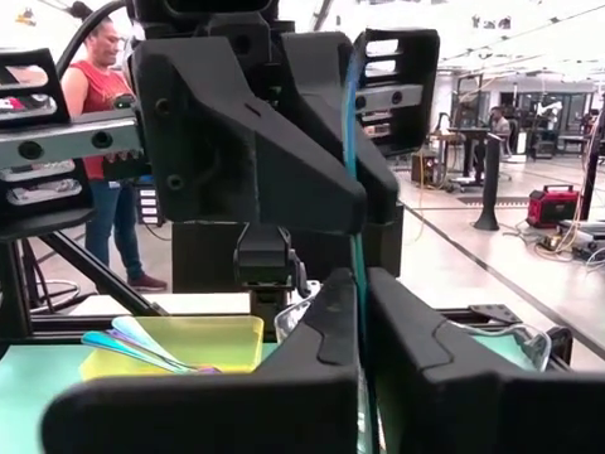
Q: How far are the surface at column 466, row 215 and the surface at column 564, row 196 from each other?
(A) 0.7 m (B) 0.5 m (C) 1.1 m (D) 0.3 m
A: C
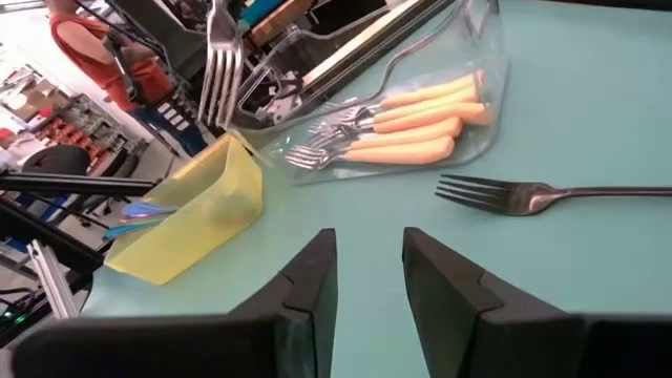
Q: How far are the surface at column 639, row 18 and the surface at column 481, row 217 from each other?
(A) 0.1 m (B) 0.2 m
A: B
